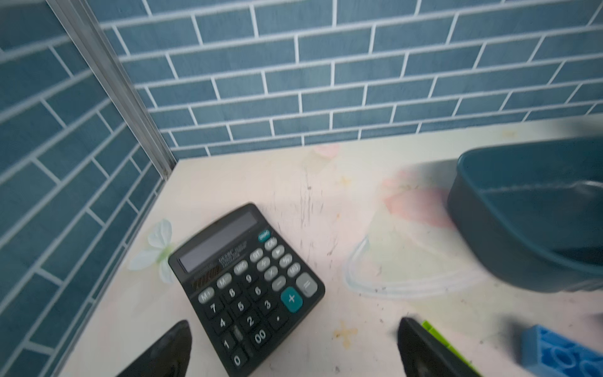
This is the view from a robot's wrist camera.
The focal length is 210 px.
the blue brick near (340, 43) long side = 5 inches.
